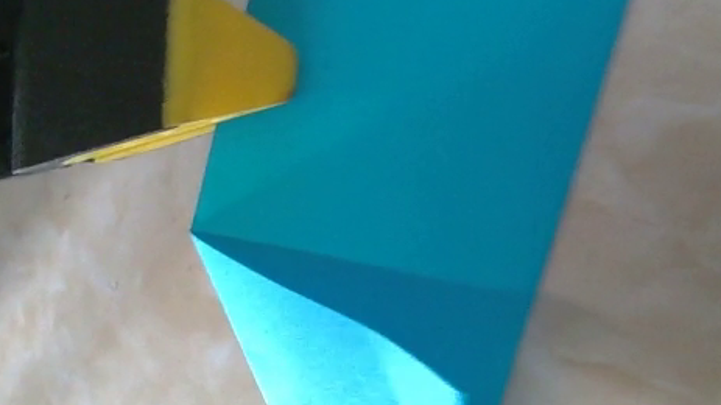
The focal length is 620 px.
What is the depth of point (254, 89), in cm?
15.4
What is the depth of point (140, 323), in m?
0.242
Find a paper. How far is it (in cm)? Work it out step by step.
Position in the image: (458, 77)
Edges: (201, 190), (536, 289)
Apparent size = √((536 − 201)² + (289 − 190)²) = 349 px
Real size ≈ 9.5 cm
Depth = focal length × real size / apparent size = 620 × 9.5 / 349 = 16.9 cm
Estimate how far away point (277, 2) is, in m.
0.172
